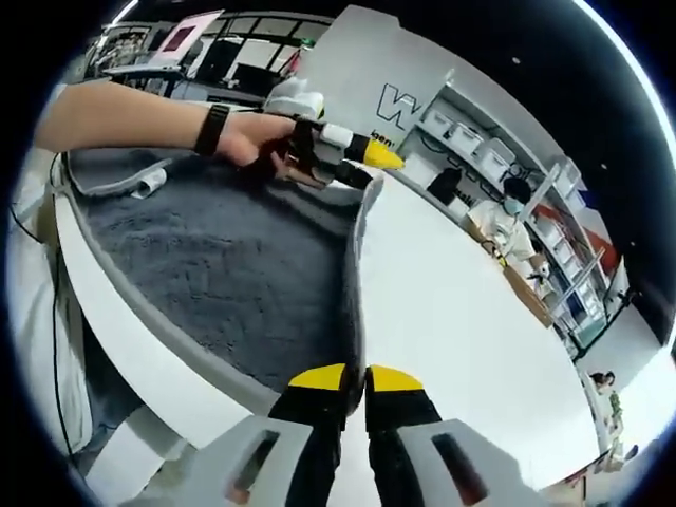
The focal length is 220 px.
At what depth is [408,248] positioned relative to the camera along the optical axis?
37.4 cm

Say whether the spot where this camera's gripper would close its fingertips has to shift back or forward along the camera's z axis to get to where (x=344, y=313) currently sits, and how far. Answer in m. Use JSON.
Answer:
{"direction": "forward", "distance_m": 0.047}

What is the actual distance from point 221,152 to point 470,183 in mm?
2983

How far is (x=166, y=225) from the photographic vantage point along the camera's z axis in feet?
0.440

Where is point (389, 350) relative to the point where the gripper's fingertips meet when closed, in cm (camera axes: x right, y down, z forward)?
(2.1, 1.6, 4.5)

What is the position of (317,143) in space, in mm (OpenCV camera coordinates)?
(-35, -127, 209)

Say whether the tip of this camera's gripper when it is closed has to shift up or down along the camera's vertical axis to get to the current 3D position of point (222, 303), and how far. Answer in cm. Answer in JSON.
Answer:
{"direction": "up", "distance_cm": 3.0}

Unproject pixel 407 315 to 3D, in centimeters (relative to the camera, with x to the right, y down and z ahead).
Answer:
(5.9, 5.4, 22.5)

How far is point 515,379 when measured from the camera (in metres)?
0.244

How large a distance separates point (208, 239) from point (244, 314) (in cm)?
7.5

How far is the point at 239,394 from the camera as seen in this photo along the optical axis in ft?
0.295

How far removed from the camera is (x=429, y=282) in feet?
1.043

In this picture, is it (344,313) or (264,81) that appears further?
(264,81)

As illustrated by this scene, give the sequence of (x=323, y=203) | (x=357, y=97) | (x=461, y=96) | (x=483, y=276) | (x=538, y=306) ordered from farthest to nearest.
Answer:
1. (x=357, y=97)
2. (x=461, y=96)
3. (x=538, y=306)
4. (x=483, y=276)
5. (x=323, y=203)

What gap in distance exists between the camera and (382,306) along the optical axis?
0.700ft

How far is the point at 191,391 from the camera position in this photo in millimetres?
77

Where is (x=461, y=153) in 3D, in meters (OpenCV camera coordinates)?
(1.078, -1.074, 1.796)

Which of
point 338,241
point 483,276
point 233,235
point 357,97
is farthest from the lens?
point 357,97

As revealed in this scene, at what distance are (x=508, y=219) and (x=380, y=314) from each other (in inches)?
62.58

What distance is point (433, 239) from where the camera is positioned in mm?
530

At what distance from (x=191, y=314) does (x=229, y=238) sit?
0.270 feet

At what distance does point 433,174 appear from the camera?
2263mm

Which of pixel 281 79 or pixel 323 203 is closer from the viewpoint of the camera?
pixel 323 203

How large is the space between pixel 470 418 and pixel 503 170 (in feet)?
7.882

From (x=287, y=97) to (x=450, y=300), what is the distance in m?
0.357

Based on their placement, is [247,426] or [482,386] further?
[482,386]

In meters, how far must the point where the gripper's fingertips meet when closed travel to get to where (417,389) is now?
0.050
